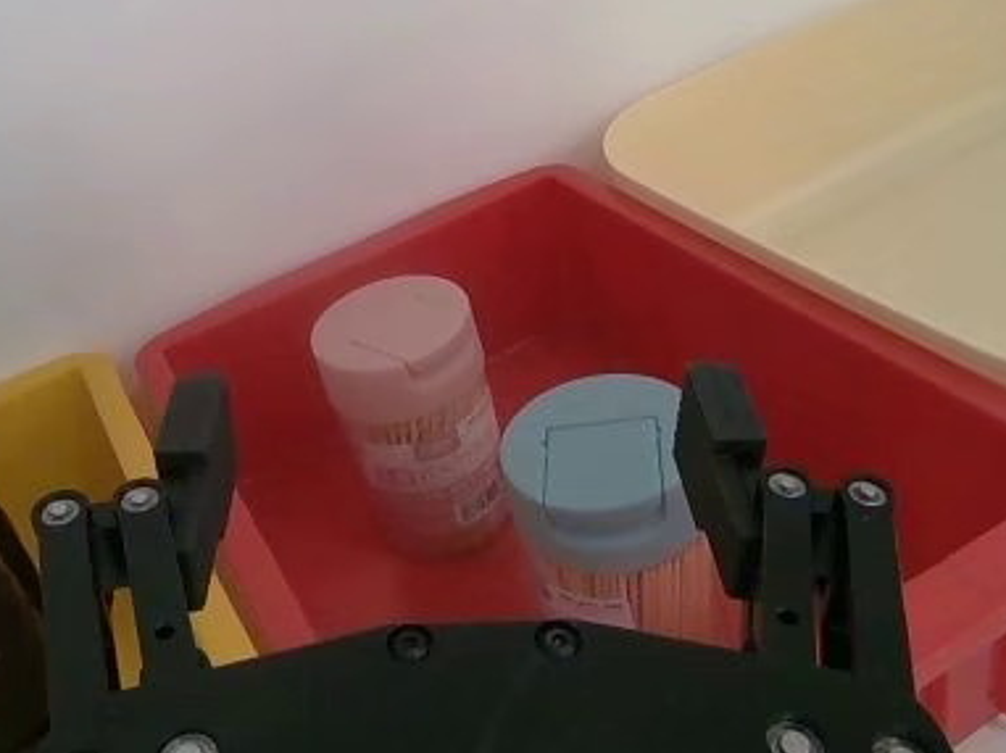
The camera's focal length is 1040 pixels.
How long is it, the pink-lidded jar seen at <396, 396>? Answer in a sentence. The actual length of the pink-lidded jar seen at <396, 396> is close to 0.089 m.
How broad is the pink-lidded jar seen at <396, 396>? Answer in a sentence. Measured across, the pink-lidded jar seen at <396, 396> comes to 0.046 m.
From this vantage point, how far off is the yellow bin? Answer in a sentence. The distance from the camera to the yellow bin is 0.364 m.
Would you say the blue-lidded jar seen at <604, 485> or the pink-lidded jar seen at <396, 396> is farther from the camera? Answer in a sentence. Of the blue-lidded jar seen at <604, 485> and the pink-lidded jar seen at <396, 396>, the more distant from the viewpoint is the pink-lidded jar.
